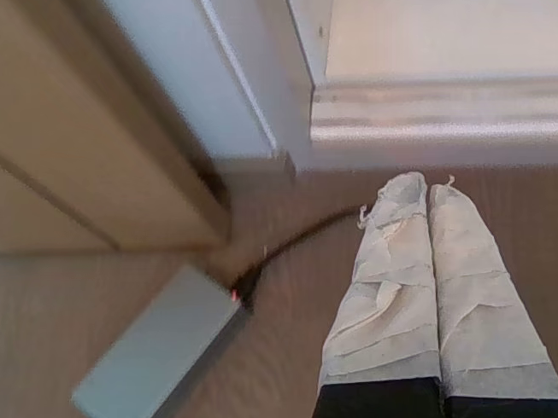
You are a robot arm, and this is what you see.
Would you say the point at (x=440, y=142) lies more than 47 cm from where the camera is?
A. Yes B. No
A
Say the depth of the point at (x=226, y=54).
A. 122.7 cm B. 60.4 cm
B
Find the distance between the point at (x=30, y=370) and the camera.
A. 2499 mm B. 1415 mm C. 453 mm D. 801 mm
D
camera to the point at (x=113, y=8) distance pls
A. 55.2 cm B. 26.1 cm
A
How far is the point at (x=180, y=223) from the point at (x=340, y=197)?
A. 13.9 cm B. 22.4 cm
B
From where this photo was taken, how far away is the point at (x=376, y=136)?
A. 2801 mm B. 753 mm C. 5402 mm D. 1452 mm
B
